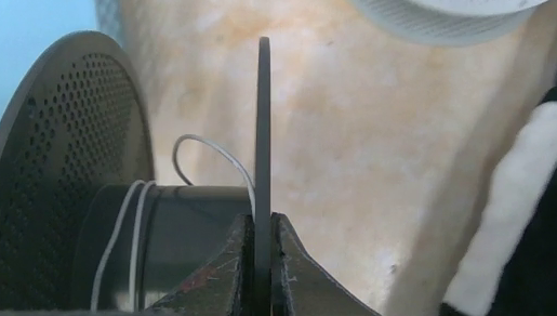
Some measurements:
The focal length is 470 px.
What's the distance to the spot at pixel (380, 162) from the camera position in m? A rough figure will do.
0.36

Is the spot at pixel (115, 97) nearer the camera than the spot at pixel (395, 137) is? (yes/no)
Yes.

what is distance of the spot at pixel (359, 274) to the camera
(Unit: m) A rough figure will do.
0.35

